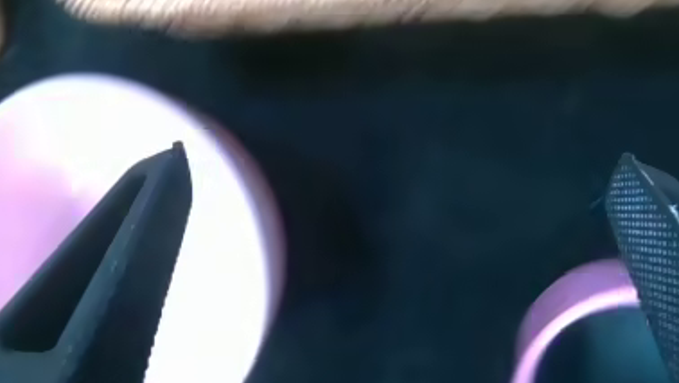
What depth does the camera see the bowl at pixel (216, 231) at? Measure in cm. Use a full sentence.
The distance between the lens and the bowl at pixel (216, 231) is 28.5cm.
Please report the distance between the lens and the surface at (115, 45). Measure in cm. Use a full sentence.
From the viewpoint of this photo, the surface at (115, 45) is 29.5cm away.
Checking: how far is the surface at (561, 243) from my camera right now? Measure in cm. Use a full sentence.
Judging by eye, the surface at (561, 243) is 24.9cm from the camera.
dist the bowl at pixel (216, 231) to the surface at (351, 209)? Measure in cm. Use a full sentence.
The distance from the bowl at pixel (216, 231) to the surface at (351, 209) is 6.7cm.
Please tell me the depth of the surface at (381, 60) as seen from the camera. Measure in cm. Use a full sentence.
The distance between the camera and the surface at (381, 60) comes out to 25.9cm.
Find the depth of the surface at (435, 85). Measure in cm. Use a full sentence.
In camera coordinates, the surface at (435, 85) has a depth of 25.5cm.
